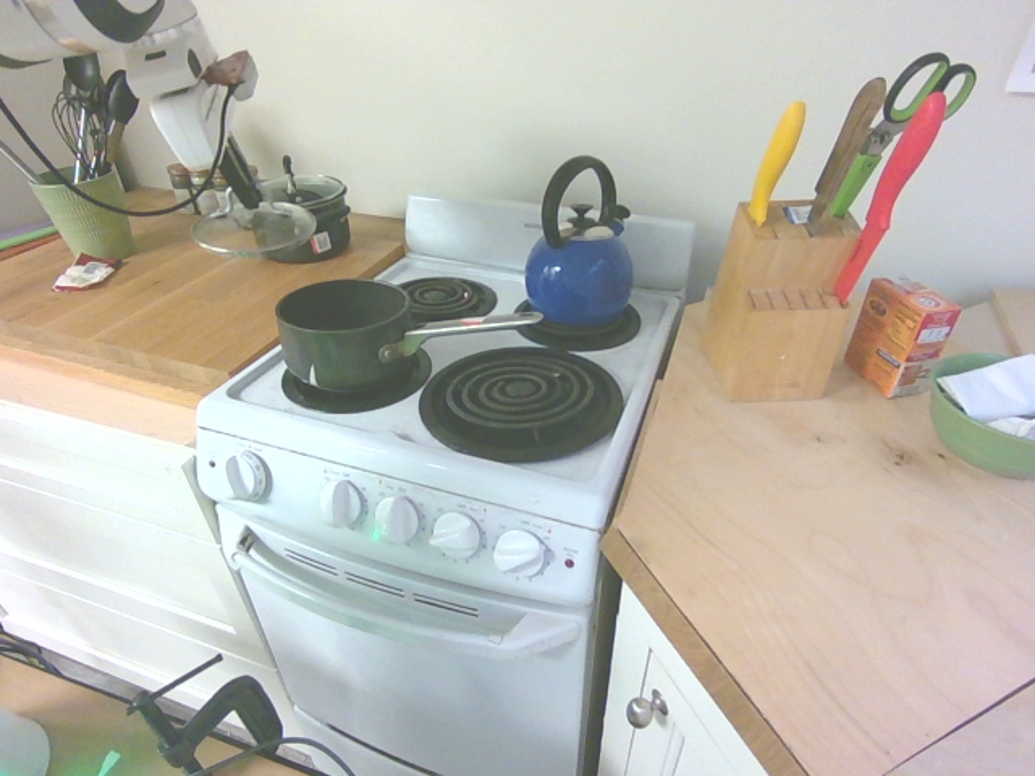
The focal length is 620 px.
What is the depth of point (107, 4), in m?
0.547
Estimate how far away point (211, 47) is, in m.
0.689
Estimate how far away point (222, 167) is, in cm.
76.9
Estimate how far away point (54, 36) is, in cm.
56.0
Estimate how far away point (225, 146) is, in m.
0.748
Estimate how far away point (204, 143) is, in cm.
66.9
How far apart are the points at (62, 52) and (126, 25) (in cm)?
7.3
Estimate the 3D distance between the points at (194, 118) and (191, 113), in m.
0.005
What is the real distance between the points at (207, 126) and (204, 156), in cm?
3.8
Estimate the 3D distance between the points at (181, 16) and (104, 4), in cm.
11.5
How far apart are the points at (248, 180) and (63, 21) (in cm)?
26.3
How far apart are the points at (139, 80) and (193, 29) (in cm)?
8.4
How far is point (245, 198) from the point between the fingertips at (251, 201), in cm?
1.4
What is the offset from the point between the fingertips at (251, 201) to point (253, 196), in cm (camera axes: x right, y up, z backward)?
0.8, 0.2, 1.3
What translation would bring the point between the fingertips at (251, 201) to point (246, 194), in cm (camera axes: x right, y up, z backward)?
0.1, 0.3, 1.7
